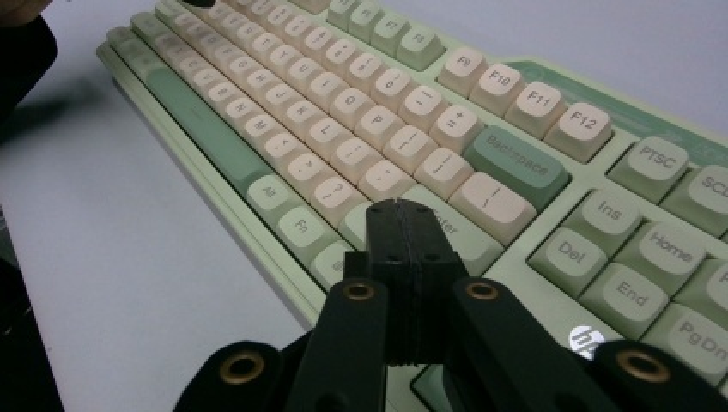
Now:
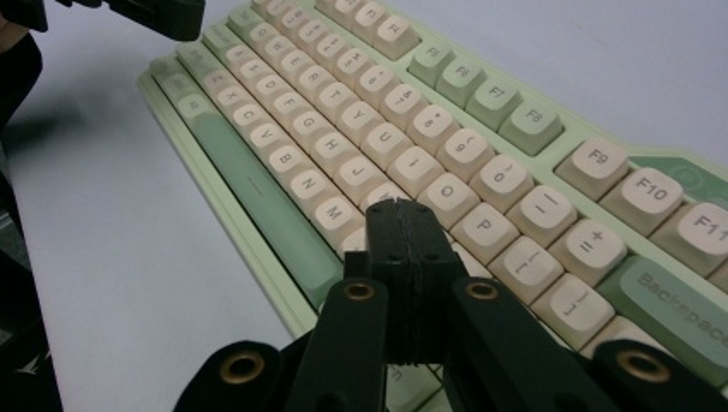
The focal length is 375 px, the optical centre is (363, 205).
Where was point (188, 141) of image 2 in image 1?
[141, 91]
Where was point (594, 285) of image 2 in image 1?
[459, 153]
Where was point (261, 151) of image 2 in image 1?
[202, 89]
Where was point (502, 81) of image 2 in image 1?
[395, 16]
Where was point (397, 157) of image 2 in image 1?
[313, 82]
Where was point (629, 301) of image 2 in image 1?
[479, 156]
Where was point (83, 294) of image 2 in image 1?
[50, 225]
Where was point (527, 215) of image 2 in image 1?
[409, 108]
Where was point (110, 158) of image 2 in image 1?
[74, 120]
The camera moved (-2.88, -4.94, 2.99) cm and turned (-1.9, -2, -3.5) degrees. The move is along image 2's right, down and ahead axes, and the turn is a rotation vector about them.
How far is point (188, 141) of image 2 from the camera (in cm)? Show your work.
Match in image 1: (141, 91)
Lens distortion: small
With the camera's turn undone = (141, 91) rotated by (1.9, 2, 3.5) degrees = (164, 67)
Shift in y = 67 − 141 = -74 px
Pixels from centre = 67 − 205 = -138 px
Depth = (focal length × move down − pixels from centre × move ahead) ÷ shift = (375 × (-4.94) − (-138) × 2.99) ÷ (-74) = (-1852.5 − (-412.62)) ÷ (-74) = -1439.88 ÷ (-74) = 19.5 cm
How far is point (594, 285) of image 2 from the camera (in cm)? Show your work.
Match in image 1: (459, 153)
Lens distortion: small
With the camera's turn undone = (459, 153) rotated by (1.9, 2, 3.5) degrees = (477, 146)
Shift in y = 146 − 285 = -139 px
Pixels from centre = 146 − 205 = -59 px
Depth = (focal length × move down − pixels from centre × move ahead) ÷ shift = (375 × (-4.94) − (-59) × 2.99) ÷ (-139) = (-1852.5 − (-176.41)) ÷ (-139) = -1676.09 ÷ (-139) = 12.1 cm
